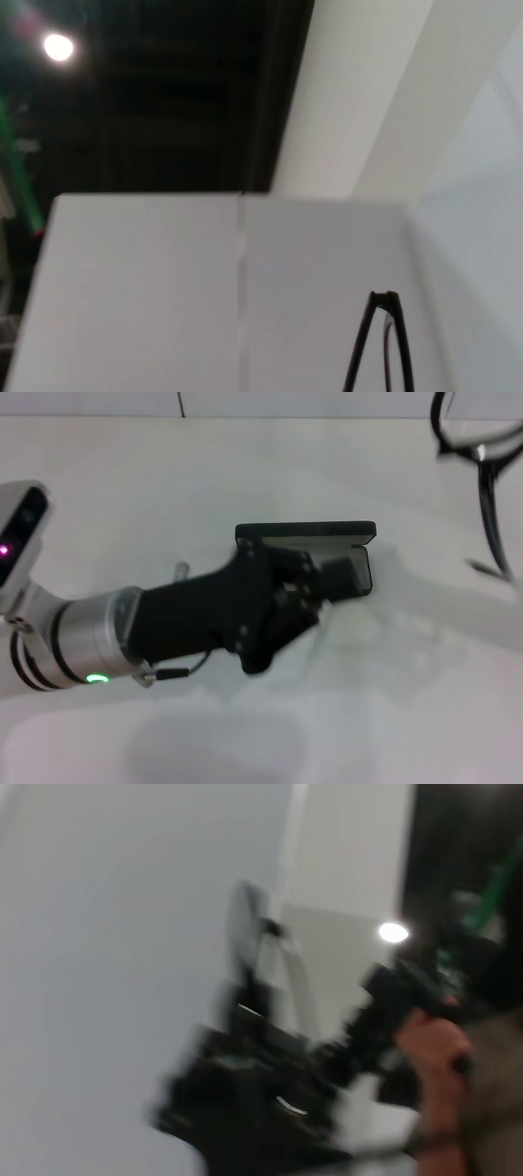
1. How far is the spot at pixel (67, 1078) to the spot at pixel (139, 897) (meters)?
about 0.261 m
2. Distance from the spot at pixel (11, 814) to the spot at pixel (33, 1036) (meters)?
about 0.348 m
3. What's the camera's distance to the spot at pixel (33, 1036) (meters)?
about 0.824 m
4. what is distance of the spot at pixel (217, 856) to the camera
Measure in meters.
about 0.951 m
5. How much distance separates the camera from the spot at pixel (388, 852) (meters)?
about 2.159 m
6. Which object lies further away from the lens, the spot at pixel (11, 814) or the spot at pixel (67, 1078)?
the spot at pixel (11, 814)
7. camera to the spot at pixel (42, 901) distance pls
Measure in meters.
about 0.911 m
8. What distance separates the spot at pixel (139, 897) from the camera (meters)?
about 0.918 m
